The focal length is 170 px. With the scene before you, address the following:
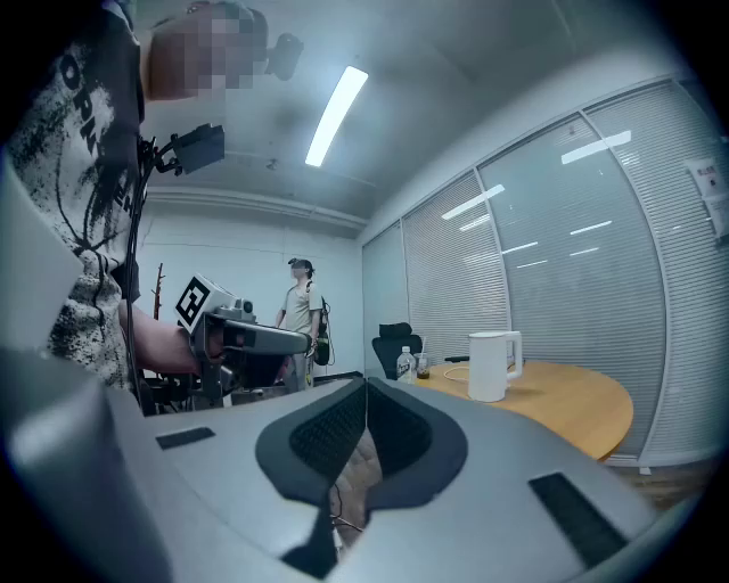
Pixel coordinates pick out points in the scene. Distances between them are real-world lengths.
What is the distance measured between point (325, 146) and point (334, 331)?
2.569 meters

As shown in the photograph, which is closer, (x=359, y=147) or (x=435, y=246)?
(x=435, y=246)

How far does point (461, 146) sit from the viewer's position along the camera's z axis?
1.314 meters

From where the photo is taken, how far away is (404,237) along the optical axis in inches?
83.63

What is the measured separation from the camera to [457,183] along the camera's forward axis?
4.700 feet

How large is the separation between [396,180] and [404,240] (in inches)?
38.66

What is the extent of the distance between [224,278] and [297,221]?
1.578 meters

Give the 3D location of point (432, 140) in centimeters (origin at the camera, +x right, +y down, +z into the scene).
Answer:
(80.8, -186.1, 161.3)

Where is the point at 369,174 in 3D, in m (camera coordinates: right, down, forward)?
(0.059, -1.847, 2.374)

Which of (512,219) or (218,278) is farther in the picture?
(218,278)

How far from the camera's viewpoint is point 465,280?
1.396 m

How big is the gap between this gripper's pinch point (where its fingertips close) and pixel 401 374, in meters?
0.628

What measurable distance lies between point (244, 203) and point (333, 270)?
1812 millimetres

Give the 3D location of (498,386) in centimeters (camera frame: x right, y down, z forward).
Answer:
(48.0, 33.8, 48.8)

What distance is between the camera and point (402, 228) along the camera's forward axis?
2.153 m

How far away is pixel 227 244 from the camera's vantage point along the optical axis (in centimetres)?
234.0

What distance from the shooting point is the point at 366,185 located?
261.7cm

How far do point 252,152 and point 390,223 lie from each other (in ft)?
7.326

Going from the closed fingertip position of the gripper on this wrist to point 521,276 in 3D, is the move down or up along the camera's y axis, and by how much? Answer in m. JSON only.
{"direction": "up", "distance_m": 0.176}

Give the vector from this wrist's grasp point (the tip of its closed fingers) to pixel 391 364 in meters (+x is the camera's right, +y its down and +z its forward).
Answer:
(0.228, 0.572, 1.322)

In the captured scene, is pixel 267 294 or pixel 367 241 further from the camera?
pixel 367 241

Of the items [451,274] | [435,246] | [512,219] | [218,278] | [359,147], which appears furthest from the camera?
[218,278]

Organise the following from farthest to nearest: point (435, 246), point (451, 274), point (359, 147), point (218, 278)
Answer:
point (218, 278), point (359, 147), point (435, 246), point (451, 274)

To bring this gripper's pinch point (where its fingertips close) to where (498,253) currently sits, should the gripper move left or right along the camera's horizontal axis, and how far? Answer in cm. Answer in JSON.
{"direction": "right", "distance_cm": 103.8}

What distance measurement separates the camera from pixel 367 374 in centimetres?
274.3

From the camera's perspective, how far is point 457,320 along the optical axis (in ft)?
4.747

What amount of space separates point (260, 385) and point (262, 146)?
2.853 m
